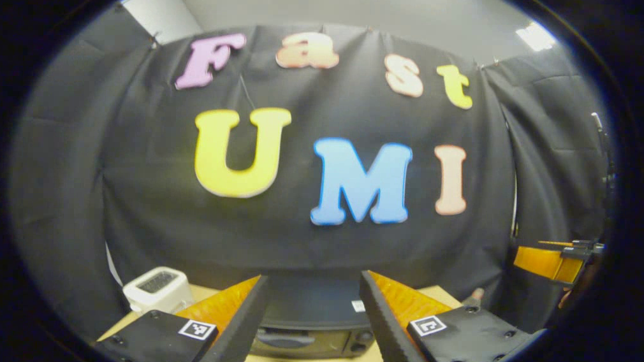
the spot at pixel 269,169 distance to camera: 450 millimeters
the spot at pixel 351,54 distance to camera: 468 millimeters
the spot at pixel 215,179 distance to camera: 444 millimeters
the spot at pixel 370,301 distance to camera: 99 millimeters
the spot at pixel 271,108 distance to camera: 455 millimeters
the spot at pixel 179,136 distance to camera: 437 millimeters
